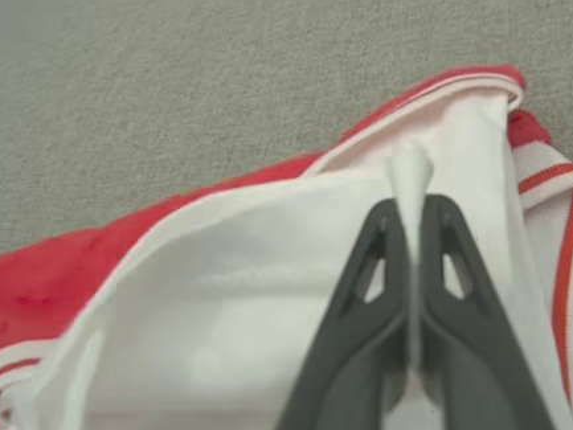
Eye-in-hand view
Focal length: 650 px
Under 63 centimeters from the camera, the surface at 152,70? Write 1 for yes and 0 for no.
1

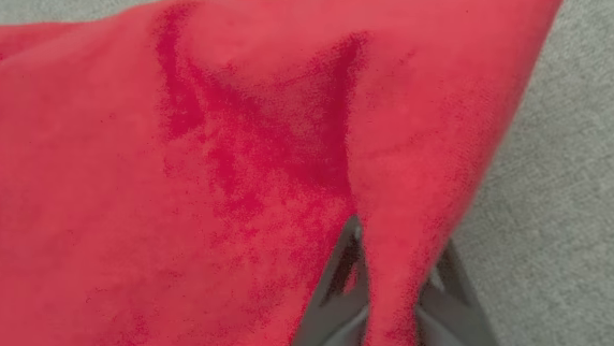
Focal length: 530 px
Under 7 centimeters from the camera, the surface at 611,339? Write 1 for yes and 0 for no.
0

